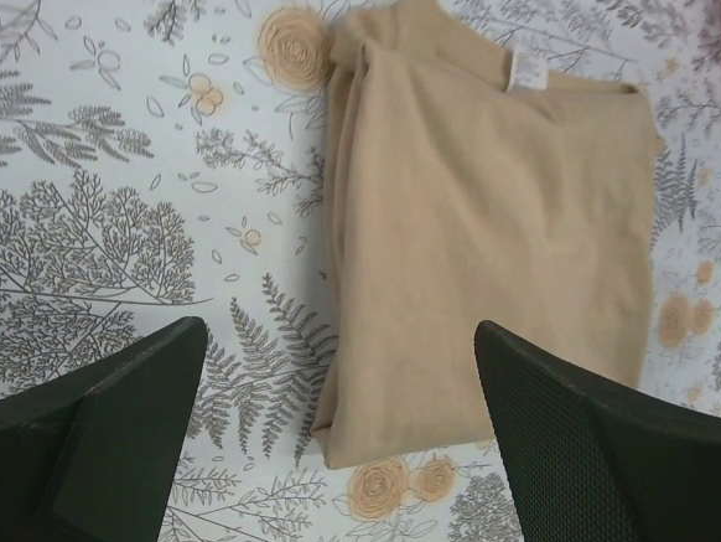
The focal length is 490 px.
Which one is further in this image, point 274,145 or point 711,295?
point 711,295

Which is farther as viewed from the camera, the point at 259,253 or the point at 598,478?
the point at 259,253

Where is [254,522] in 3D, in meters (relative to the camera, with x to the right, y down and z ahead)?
(-0.054, 0.127, 0.242)

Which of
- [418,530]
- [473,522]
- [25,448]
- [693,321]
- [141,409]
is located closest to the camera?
[25,448]

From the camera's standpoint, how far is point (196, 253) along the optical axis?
21.7 cm

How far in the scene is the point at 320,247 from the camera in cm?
24.7

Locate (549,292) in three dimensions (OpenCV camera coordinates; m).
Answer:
(0.110, 0.012, 0.286)

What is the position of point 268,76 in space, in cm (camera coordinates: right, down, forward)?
(-4.3, -9.1, 22.6)

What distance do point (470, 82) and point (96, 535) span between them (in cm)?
23.4

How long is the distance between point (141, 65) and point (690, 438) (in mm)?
220

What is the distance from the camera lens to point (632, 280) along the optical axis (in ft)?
1.05

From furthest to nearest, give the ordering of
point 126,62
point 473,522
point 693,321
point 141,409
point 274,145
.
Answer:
1. point 693,321
2. point 473,522
3. point 274,145
4. point 126,62
5. point 141,409

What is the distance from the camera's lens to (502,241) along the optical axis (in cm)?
25.7

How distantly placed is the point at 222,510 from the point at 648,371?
341mm

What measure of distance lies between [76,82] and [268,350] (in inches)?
5.60

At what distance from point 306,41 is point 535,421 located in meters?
0.20

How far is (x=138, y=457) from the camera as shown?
10.1 cm

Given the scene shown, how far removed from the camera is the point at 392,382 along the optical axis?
22.7cm

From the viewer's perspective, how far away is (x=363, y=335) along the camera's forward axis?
0.22 m

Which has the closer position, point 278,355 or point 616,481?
point 616,481

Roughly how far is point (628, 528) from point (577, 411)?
0.02m

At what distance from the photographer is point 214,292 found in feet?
0.73

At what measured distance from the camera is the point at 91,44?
19.0cm
